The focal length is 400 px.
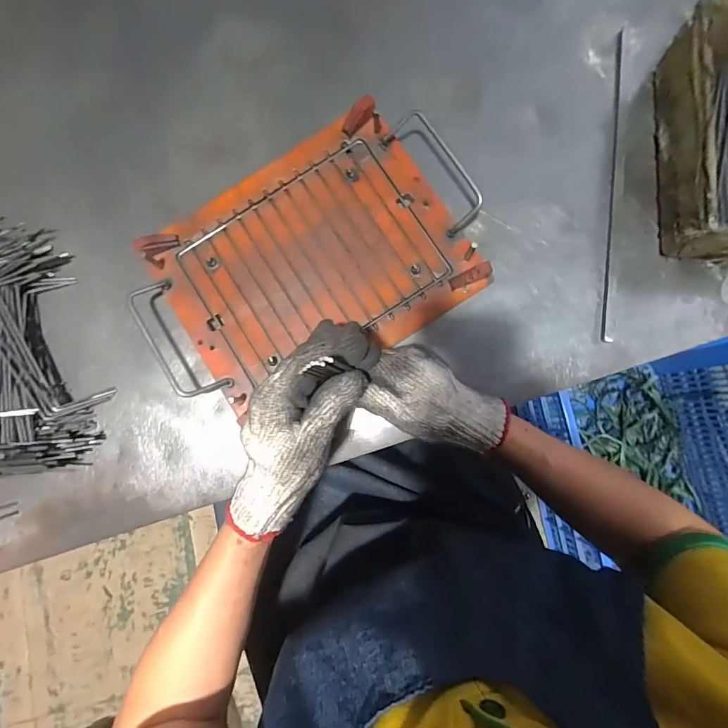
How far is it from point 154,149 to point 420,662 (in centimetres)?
57.8

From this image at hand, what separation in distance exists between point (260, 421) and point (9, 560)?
394 millimetres

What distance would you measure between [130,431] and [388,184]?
0.392 meters

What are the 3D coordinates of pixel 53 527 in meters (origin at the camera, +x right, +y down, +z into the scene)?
(-0.334, 0.177, 0.432)

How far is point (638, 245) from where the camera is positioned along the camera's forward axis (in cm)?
42.9

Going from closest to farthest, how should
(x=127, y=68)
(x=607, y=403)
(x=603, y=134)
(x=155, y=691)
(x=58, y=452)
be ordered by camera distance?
(x=155, y=691) → (x=58, y=452) → (x=603, y=134) → (x=127, y=68) → (x=607, y=403)

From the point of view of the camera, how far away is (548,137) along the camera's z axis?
457mm

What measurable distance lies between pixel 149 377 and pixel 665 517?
0.508 m

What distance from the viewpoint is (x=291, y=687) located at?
25.6 cm

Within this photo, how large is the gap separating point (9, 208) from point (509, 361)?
1.987ft

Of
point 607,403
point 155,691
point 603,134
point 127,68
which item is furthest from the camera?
point 607,403

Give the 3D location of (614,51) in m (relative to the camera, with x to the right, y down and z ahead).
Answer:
(0.292, -0.364, 0.467)

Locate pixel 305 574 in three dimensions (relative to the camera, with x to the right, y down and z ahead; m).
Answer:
(-0.063, 0.224, 0.427)

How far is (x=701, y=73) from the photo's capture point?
1.253ft

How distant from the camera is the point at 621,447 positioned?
3.335 ft

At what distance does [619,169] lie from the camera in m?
0.442

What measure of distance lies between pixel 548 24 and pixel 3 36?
0.669 m

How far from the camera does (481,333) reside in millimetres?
428

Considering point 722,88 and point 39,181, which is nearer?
point 722,88

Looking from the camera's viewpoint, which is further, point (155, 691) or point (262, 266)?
point (262, 266)

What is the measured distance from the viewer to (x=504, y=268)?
0.441 m

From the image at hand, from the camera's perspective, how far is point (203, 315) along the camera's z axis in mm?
437

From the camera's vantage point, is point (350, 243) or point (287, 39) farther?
point (287, 39)
